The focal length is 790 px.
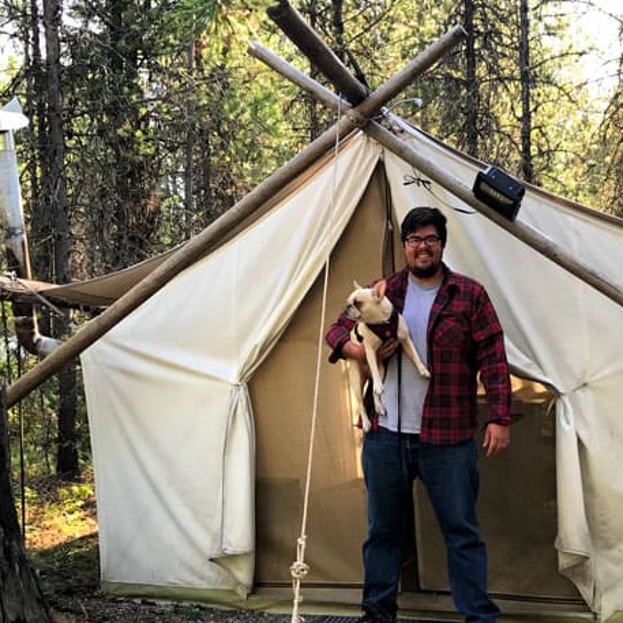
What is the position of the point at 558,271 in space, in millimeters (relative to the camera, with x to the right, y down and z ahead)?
(1194, -191, 3812)

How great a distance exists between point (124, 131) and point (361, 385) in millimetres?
5479

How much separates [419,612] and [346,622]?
369 mm

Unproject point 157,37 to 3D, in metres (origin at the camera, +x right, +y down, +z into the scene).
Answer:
(-1.54, -2.74, 8.05)

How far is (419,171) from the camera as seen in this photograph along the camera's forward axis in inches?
150

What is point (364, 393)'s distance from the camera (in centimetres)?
347

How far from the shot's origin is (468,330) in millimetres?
3365

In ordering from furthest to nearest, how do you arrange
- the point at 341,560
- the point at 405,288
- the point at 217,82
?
the point at 217,82 > the point at 341,560 > the point at 405,288

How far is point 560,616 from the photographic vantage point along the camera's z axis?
368 cm

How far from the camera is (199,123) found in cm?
858

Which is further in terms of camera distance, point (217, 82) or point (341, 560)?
point (217, 82)

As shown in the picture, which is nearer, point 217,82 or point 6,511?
point 6,511

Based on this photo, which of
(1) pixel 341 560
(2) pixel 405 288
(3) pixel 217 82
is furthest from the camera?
(3) pixel 217 82

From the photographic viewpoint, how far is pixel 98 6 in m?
8.32

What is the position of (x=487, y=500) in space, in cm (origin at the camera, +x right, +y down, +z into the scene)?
(88, 95, 393)

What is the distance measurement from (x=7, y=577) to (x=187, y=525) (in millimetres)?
995

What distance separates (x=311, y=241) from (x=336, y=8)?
703cm

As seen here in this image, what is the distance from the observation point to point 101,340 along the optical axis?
448 cm

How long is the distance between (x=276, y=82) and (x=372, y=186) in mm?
7836

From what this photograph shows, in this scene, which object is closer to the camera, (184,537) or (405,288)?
(405,288)

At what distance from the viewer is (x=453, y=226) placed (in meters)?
4.01

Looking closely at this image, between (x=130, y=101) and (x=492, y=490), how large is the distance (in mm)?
5745

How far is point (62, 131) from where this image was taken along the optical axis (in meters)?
7.81
